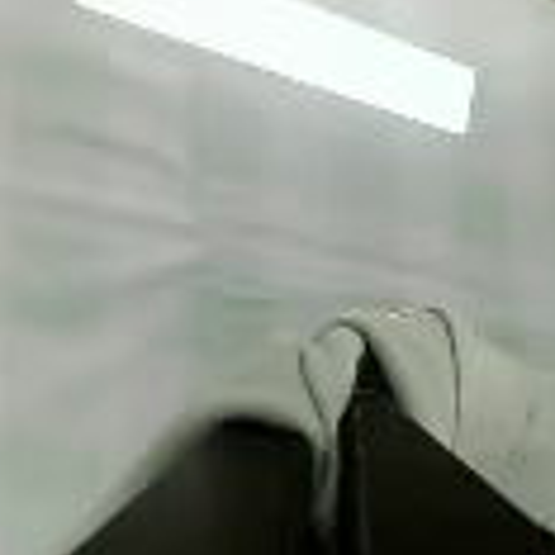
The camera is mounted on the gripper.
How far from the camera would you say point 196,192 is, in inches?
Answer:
19.2 inches
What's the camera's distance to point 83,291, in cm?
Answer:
44.3 centimeters
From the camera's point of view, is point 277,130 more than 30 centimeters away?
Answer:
yes
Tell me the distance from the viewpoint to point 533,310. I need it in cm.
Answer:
59.5 centimeters
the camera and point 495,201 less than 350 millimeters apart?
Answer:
no
